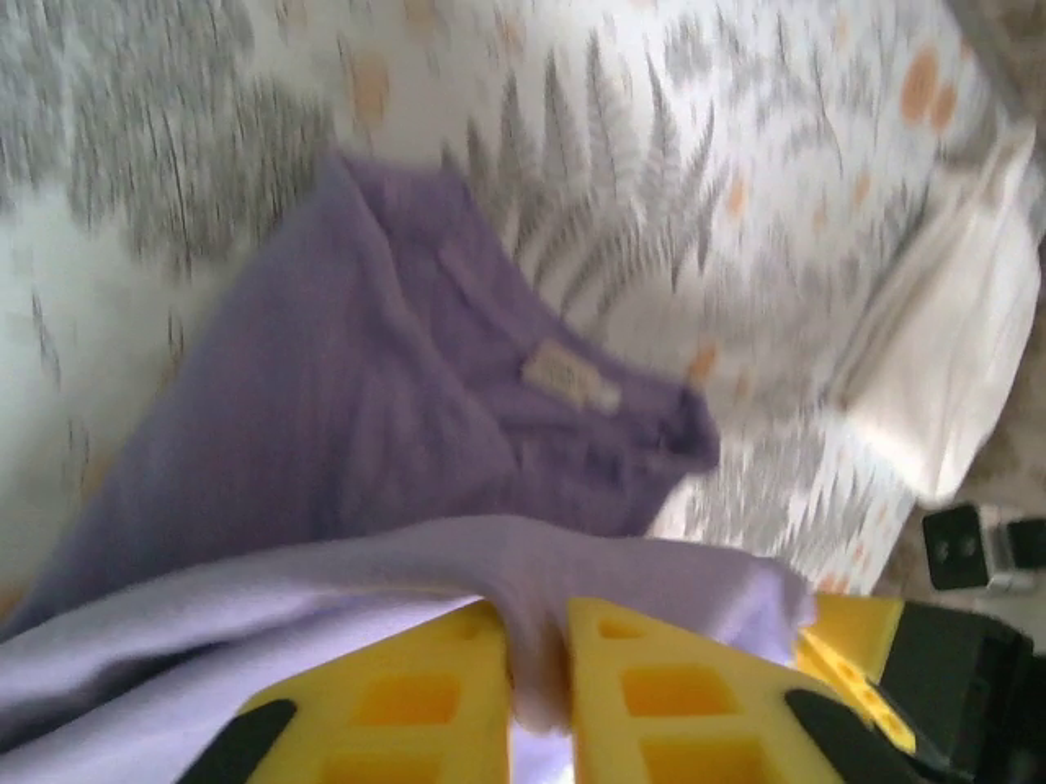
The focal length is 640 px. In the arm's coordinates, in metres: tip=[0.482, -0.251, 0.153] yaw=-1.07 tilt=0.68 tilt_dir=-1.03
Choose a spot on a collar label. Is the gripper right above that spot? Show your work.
Collar label: pixel (572, 374)
Where the gripper would land: (267, 381)
Gap right in the picture ~ 0.121 m
Gap up in the picture ~ -0.033 m
Picture right, in the arm's axes = (cos(yaw), sin(yaw)) = (cos(-1.07), sin(-1.07)) = (0.480, -0.877)
Picture up, in the arm's axes = (-sin(yaw), cos(yaw)) = (0.877, 0.480)
Move = gap right * picture right + gap up * picture up = 0.121 * (0.480, -0.877) + (-0.033) * (0.877, 0.480) = (0.029, -0.122) m
New position = tip + move = (0.482, -0.251) + (0.029, -0.122) = (0.511, -0.373) m
Distance to move = sqrt(0.029**2 + (-0.122)**2) = 0.125 m
Lined up (within 0.02 m)? 0.125 >= 0.02, so no
